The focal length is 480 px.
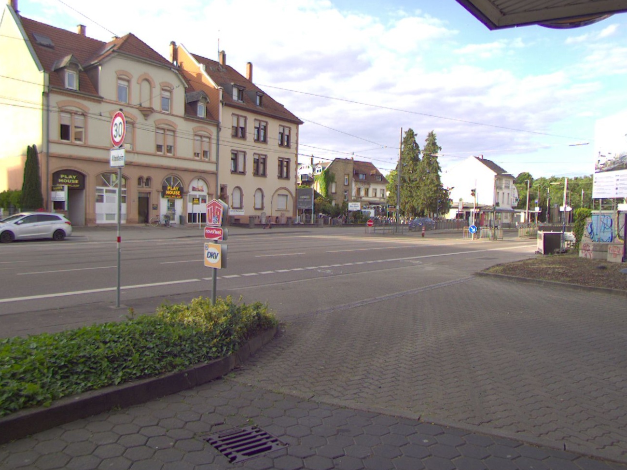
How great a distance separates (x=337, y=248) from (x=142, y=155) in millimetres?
22708

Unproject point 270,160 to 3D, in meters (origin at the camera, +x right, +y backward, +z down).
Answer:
(-4.69, -50.38, -7.63)

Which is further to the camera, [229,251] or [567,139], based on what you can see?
[567,139]

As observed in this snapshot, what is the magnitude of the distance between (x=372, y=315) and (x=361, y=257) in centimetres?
1067

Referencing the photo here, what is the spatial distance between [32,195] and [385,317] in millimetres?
30201

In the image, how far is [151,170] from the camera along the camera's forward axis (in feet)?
126

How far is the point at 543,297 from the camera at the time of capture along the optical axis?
9.92m

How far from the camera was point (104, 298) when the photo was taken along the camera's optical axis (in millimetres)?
8939

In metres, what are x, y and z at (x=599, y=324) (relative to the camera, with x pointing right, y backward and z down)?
(4.15, -7.28, 1.26)

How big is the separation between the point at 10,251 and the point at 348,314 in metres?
13.5

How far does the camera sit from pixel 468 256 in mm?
19768

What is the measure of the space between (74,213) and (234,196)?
1569cm

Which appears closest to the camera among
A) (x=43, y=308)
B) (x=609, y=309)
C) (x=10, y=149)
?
(x=43, y=308)

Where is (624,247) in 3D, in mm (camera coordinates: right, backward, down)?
(8179, -13266, 312)

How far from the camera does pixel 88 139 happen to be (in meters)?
33.7

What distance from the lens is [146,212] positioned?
38.4 m

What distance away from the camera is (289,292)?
10.3m

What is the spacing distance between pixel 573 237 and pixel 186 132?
1204 inches

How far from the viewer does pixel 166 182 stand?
39.8 meters

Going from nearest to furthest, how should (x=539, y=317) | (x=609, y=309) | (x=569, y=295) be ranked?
(x=539, y=317) → (x=609, y=309) → (x=569, y=295)

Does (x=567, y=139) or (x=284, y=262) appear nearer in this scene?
(x=284, y=262)

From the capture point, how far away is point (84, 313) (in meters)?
7.33

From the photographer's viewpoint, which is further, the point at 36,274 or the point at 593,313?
the point at 36,274
